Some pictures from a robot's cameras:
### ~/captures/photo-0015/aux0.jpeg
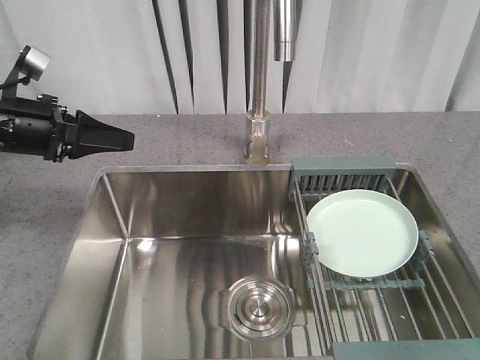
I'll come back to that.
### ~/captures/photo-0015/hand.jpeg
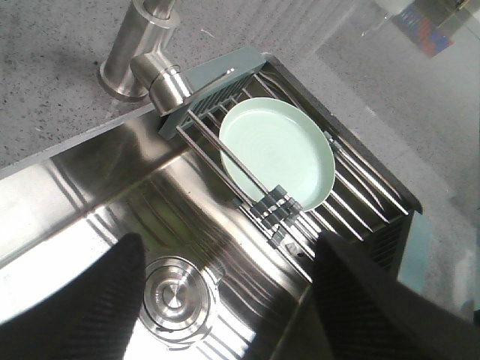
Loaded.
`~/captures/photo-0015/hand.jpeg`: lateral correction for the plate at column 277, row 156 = right
